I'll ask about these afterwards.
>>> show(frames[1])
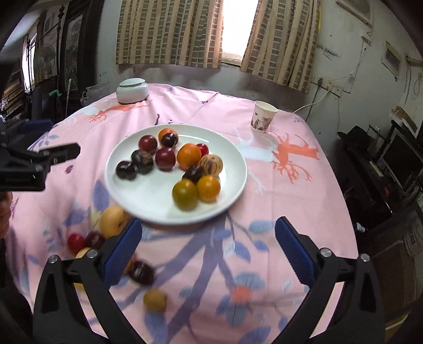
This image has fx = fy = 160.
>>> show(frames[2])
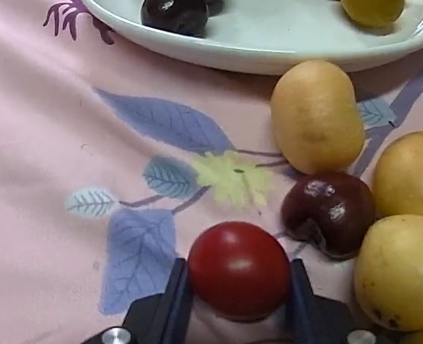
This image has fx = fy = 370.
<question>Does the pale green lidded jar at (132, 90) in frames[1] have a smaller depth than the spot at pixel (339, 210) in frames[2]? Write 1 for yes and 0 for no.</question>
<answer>0</answer>
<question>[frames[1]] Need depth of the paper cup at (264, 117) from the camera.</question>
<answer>~16.7 in</answer>
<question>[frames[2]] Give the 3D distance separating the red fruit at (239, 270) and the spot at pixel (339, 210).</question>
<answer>~1.5 in</answer>
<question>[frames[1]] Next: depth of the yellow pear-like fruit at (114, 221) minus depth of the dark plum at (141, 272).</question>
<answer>~1.1 in</answer>
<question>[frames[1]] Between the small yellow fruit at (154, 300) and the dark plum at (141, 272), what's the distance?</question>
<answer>~1.4 in</answer>
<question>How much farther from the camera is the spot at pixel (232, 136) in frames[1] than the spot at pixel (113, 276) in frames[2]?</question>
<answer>11.7 in</answer>
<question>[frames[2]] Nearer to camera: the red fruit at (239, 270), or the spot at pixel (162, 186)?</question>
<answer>the red fruit at (239, 270)</answer>
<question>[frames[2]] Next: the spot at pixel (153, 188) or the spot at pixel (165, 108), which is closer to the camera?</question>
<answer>the spot at pixel (153, 188)</answer>
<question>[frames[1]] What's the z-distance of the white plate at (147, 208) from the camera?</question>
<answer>~8.9 in</answer>
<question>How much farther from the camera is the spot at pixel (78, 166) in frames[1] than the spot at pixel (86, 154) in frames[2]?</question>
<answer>4.3 in</answer>
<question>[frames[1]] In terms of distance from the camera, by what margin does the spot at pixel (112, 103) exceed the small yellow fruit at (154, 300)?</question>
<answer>~16.1 in</answer>
